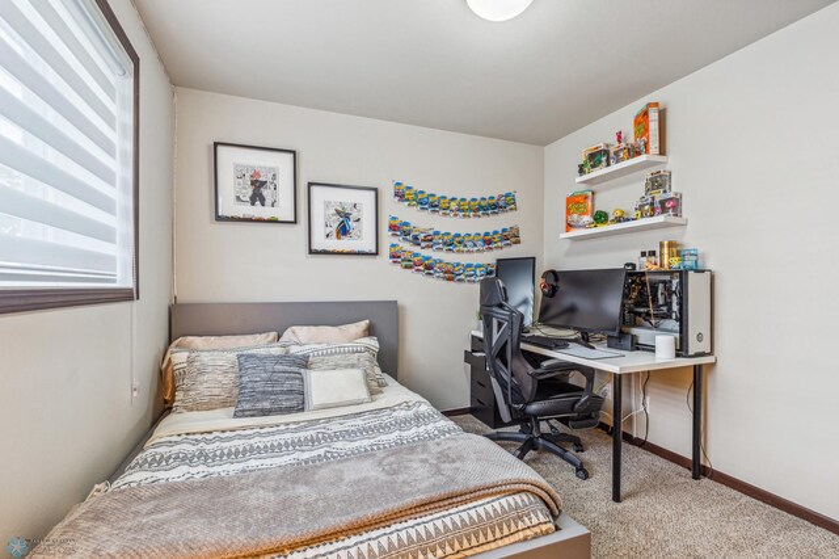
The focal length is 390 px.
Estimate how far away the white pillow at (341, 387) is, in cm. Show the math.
Edges: (304, 390), (369, 388)
Actual span ≈ 35.7 cm
Apparent span = √((369 - 304)² + (390 - 388)²) = 65 px
Distance from the camera = focal length × actual span / apparent span = 390 × 35.7 / 65 = 214.2 cm
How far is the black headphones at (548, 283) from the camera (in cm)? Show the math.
Edges: (549, 269), (549, 297)
Actual span ≈ 23.2 cm
Apparent span = 297 - 269 = 28 px
Distance from the camera = focal length × actual span / apparent span = 390 × 23.2 / 28 = 323.1 cm
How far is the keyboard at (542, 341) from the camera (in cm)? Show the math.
Edges: (522, 338), (568, 345)
Actual span ≈ 33.2 cm
Apparent span = √((568 - 522)² + (345 - 338)²) = 47 px
Distance from the camera = focal length × actual span / apparent span = 390 × 33.2 / 47 = 275.5 cm
